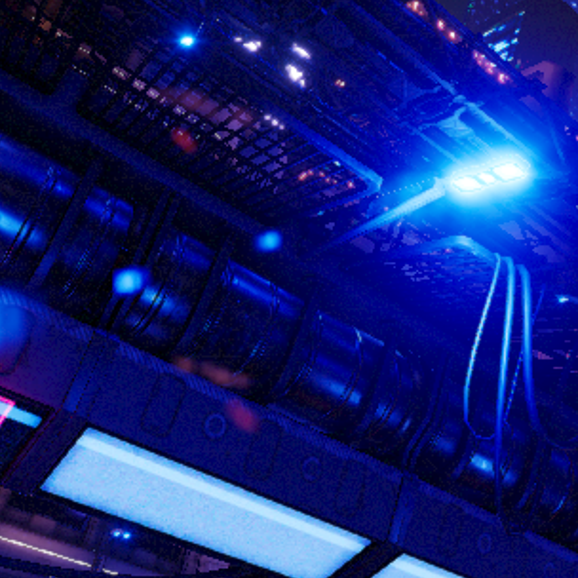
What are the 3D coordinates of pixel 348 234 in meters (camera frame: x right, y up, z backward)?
(0.69, 0.68, -7.64)

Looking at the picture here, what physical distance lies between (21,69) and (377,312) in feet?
19.1

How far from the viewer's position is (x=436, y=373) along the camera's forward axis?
31.6ft

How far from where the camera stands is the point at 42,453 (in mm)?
6881

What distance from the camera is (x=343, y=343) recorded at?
909 centimetres

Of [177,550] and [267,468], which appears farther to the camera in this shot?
[177,550]

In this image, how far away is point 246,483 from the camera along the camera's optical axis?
307 inches

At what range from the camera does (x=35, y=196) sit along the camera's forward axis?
672 centimetres

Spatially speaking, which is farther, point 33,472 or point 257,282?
point 257,282

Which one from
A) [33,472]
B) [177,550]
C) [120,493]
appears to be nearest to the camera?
[33,472]

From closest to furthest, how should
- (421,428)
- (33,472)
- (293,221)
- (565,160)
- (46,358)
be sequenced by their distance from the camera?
(46,358) < (33,472) < (293,221) < (421,428) < (565,160)

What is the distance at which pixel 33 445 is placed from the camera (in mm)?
6789

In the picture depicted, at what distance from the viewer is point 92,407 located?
6756mm

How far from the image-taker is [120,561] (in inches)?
1035

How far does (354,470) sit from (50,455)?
4118mm

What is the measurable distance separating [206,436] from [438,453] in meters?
4.23

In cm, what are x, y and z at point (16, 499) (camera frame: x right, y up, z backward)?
(-1165, -890, -2497)

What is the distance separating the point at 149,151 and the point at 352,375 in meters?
4.33

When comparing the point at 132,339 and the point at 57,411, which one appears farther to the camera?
the point at 132,339

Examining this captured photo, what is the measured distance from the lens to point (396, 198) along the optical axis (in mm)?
7211

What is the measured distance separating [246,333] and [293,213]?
176 cm

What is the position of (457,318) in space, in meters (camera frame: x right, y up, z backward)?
(2.53, -0.43, -9.89)

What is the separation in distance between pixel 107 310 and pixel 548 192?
17860mm
